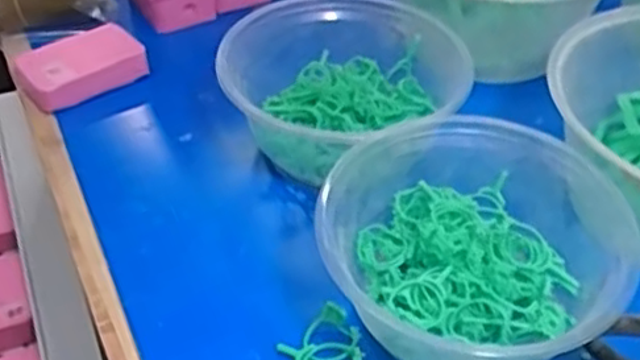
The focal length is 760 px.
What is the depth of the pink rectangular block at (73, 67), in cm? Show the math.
Endpoints: (23, 89), (142, 45)
Real size ≈ 8.1 cm
Size in pixels = √((142 - 23)² + (89 - 45)²) = 127 px
Distance from the camera = focal length · real size / size in pixels = 760 · 8.1 / 127 = 48.5 cm
